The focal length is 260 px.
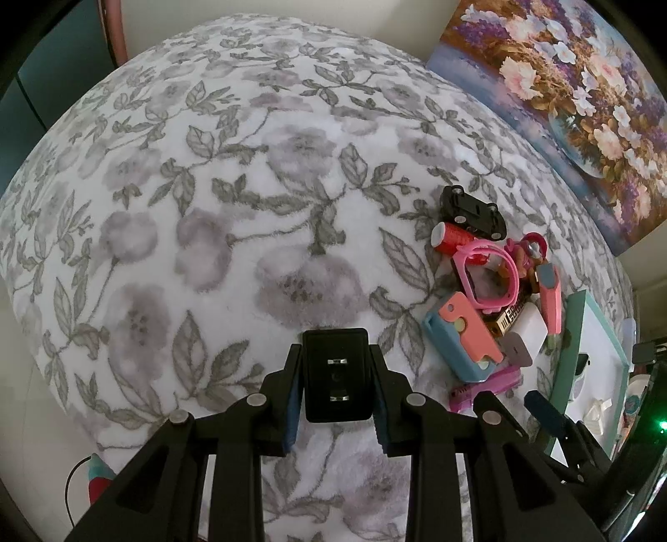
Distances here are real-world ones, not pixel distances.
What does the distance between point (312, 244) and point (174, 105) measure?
24.5cm

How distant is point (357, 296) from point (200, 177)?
0.16 m

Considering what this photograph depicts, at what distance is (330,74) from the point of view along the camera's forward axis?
24.9cm

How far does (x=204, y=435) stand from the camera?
65 mm

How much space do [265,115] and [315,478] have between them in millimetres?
311

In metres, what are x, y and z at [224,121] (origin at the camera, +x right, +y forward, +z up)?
(-0.107, 0.199, 0.164)

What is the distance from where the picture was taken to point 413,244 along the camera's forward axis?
197 mm

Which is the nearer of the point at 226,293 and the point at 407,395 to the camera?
the point at 407,395

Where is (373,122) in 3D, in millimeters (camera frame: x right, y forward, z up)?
(41, 217, 164)

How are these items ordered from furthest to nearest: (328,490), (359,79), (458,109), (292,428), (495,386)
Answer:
(458,109) > (359,79) > (495,386) > (328,490) > (292,428)

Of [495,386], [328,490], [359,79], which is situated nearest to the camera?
[328,490]

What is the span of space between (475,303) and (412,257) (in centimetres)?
6.2

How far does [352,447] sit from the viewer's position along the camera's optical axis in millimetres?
148

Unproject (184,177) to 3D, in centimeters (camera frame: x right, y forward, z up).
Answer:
(-12.5, 17.6, 9.2)

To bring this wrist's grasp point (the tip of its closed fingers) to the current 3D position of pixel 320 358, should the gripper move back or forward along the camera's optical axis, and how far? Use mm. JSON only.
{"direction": "back", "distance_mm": 31}

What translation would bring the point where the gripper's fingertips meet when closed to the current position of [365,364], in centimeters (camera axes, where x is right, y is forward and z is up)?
(1.3, -3.2, 0.4)

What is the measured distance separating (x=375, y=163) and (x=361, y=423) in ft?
0.70

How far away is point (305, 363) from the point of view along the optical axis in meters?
0.10

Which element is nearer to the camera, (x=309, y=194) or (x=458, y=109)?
(x=309, y=194)

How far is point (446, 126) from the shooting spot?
0.26 metres

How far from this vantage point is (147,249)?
15.6cm

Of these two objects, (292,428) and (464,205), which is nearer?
(292,428)

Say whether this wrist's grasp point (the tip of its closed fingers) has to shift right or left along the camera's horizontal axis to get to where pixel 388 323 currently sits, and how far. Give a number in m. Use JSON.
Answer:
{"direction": "right", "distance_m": 0.039}

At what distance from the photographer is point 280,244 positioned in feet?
0.58

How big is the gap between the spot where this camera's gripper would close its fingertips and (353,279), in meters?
0.07

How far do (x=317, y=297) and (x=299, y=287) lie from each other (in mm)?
14

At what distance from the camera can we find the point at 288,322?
163mm
